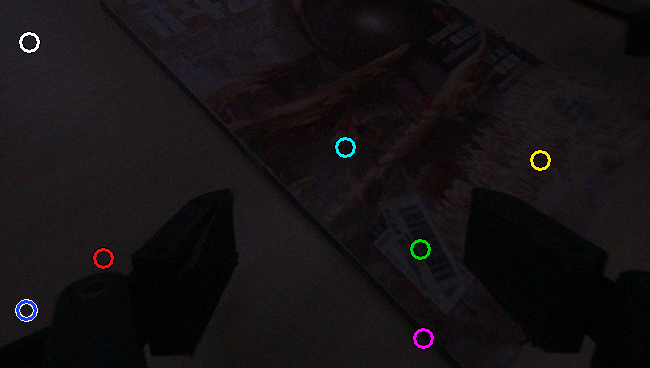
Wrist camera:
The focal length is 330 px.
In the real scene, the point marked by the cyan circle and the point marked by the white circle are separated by 16.8 centimetres, point to point.
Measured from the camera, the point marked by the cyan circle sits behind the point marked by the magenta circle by 3.2 centimetres.
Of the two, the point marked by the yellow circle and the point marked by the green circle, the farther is the point marked by the yellow circle.
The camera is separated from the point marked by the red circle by 11.6 centimetres.
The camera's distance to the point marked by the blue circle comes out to 10.4 centimetres.
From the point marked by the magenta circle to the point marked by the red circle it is 11.7 centimetres.
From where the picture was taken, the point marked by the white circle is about 16.6 centimetres away.
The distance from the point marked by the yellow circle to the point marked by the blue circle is 21.6 centimetres.
